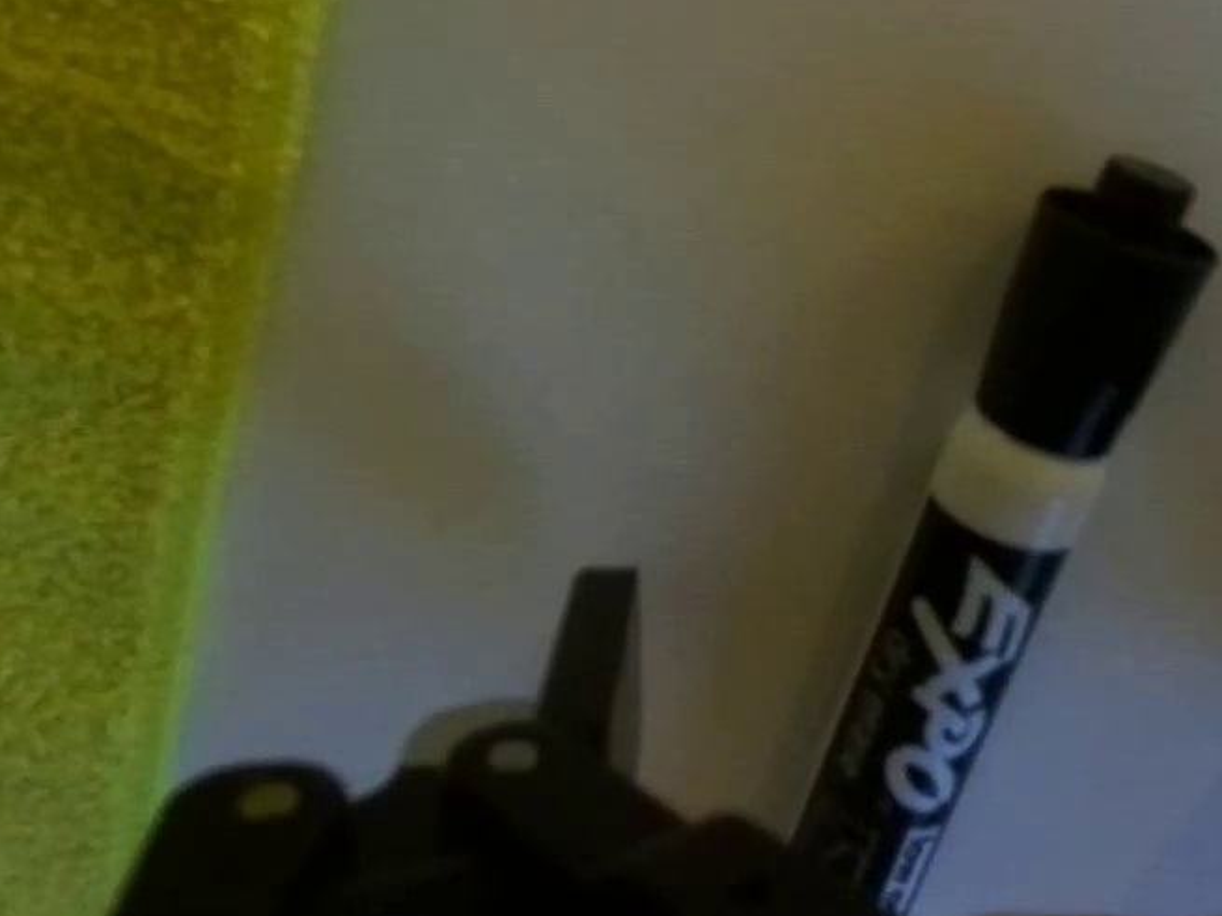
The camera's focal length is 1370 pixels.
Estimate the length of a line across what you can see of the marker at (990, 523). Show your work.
Actual size ≈ 1.6 cm
Edges: (929, 494), (1064, 558)
Size in pixels = √((1064 − 929)² + (558 − 494)²) = 149 px
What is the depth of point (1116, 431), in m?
0.144
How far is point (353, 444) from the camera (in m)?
0.169
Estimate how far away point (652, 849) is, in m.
0.096
